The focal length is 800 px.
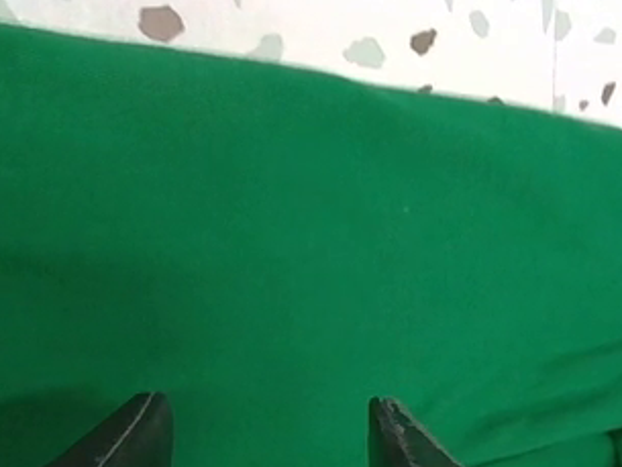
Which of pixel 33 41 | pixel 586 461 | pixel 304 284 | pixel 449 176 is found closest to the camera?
pixel 33 41

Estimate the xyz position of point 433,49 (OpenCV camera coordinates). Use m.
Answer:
(0.034, -0.051, 0.224)

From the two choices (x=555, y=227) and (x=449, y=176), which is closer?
(x=449, y=176)

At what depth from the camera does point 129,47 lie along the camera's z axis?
0.540 feet

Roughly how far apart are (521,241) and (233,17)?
11.0 cm

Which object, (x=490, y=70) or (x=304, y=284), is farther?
(x=490, y=70)

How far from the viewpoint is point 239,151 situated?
0.590 ft

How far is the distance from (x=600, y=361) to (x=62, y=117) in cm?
19.6

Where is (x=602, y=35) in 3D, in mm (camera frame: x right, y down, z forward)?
(99, -67, 273)

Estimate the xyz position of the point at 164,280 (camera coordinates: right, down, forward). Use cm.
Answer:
(-3.1, 1.0, 17.0)

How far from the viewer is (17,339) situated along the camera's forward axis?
151 millimetres

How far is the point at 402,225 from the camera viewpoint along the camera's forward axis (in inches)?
8.30

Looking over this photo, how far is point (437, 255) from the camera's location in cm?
21.9

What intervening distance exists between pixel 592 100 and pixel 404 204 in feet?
0.33

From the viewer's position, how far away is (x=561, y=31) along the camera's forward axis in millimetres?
259

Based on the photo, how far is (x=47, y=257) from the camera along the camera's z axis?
154 millimetres

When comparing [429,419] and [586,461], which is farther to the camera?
[586,461]

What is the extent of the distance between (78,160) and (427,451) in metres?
0.09

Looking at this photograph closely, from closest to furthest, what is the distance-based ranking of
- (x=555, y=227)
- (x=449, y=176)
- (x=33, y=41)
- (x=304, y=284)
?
(x=33, y=41), (x=304, y=284), (x=449, y=176), (x=555, y=227)

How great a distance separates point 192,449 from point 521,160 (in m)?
0.13

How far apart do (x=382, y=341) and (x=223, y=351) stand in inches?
1.91

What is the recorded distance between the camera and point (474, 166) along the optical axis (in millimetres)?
224

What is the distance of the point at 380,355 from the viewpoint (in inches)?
8.18
